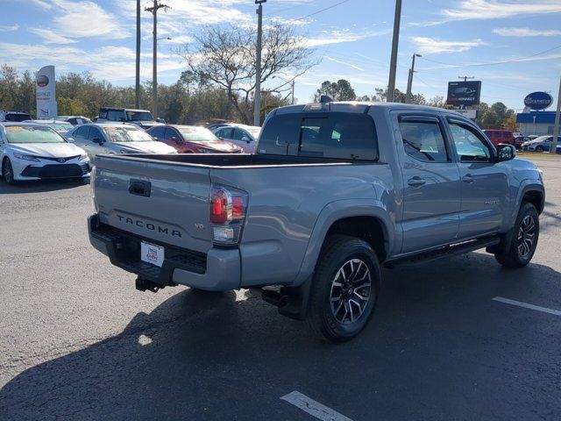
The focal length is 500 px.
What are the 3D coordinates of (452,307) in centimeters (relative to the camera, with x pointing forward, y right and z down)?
(507, 173, 98)

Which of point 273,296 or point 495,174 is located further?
point 495,174

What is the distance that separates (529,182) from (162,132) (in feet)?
45.5

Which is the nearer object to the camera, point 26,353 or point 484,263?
point 26,353

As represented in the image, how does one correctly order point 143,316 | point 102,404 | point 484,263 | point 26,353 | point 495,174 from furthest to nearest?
1. point 484,263
2. point 495,174
3. point 143,316
4. point 26,353
5. point 102,404

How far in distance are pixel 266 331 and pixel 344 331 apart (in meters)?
0.69

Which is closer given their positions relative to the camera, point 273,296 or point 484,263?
point 273,296

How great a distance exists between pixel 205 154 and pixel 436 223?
8.64 ft

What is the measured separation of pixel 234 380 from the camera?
347cm

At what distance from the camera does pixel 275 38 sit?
37625 millimetres

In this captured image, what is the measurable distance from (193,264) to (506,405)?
226cm

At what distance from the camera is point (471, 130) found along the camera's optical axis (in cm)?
575

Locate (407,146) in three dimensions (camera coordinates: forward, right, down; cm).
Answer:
(470, 118, -59)

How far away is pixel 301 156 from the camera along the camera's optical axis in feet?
17.0

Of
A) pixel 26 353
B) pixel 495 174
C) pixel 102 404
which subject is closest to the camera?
pixel 102 404

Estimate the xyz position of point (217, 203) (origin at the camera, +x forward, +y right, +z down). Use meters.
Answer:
(3.28, -0.41, -0.05)

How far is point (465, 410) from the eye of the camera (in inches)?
125

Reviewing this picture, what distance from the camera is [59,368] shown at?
3.56 m

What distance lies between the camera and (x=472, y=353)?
13.1ft

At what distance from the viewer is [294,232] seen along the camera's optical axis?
3.59 metres

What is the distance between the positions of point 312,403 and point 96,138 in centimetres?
1281

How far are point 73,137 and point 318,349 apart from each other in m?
14.0

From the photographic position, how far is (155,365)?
3.66 meters
